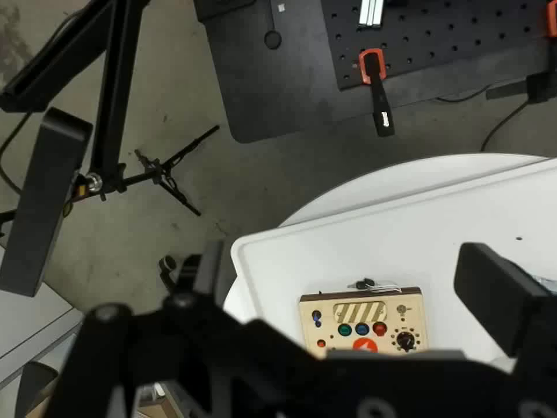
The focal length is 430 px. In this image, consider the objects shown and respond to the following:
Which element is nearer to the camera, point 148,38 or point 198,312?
point 198,312

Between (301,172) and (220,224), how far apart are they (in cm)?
38.4

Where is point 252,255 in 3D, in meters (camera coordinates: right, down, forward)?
(-0.048, 0.084, 0.767)

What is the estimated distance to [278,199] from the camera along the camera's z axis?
1574mm

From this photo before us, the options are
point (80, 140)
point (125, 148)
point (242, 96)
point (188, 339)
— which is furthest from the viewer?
point (125, 148)

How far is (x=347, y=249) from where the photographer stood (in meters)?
0.73

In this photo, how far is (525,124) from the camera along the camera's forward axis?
1350mm

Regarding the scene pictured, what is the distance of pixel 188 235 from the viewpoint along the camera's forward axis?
1691 millimetres

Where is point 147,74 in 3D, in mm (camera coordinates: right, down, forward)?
(-493, -508, 1581)

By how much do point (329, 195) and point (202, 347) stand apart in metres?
0.65

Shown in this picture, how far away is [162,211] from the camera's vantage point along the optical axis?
66.55 inches

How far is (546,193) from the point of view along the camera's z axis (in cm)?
64.2

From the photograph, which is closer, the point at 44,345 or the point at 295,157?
the point at 295,157

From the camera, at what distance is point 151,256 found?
175.2 cm

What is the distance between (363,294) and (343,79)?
1.169ft

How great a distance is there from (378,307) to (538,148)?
97.1cm

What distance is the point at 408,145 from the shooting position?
4.709ft

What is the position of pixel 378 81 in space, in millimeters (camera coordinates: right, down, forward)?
(123, -158, 535)

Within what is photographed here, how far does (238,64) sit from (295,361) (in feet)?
1.84

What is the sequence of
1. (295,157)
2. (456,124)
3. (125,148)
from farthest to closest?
(125,148) → (295,157) → (456,124)

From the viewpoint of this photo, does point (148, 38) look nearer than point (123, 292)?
Yes

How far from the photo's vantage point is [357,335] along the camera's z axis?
2.378 feet

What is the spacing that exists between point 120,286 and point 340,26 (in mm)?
1593
